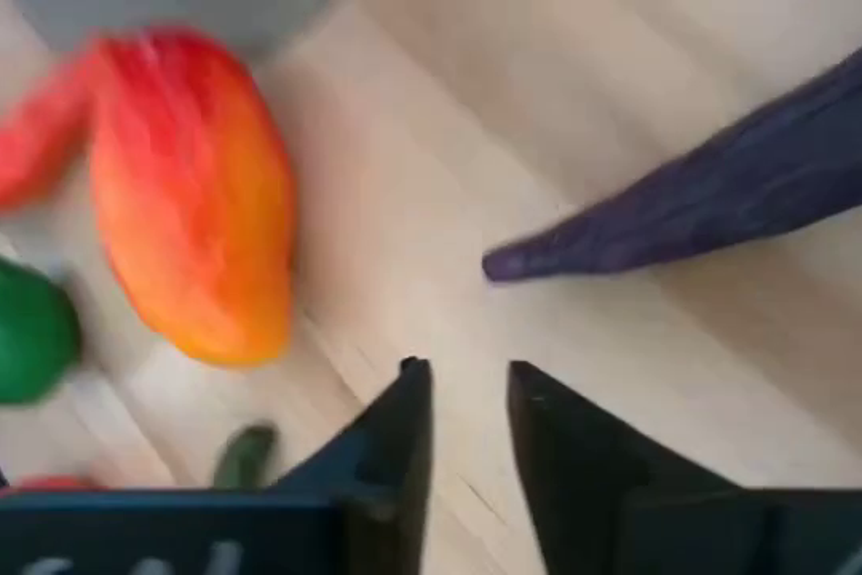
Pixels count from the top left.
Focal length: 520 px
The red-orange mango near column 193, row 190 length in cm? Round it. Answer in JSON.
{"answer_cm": 11}

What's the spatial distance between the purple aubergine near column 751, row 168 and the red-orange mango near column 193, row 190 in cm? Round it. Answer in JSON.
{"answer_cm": 16}

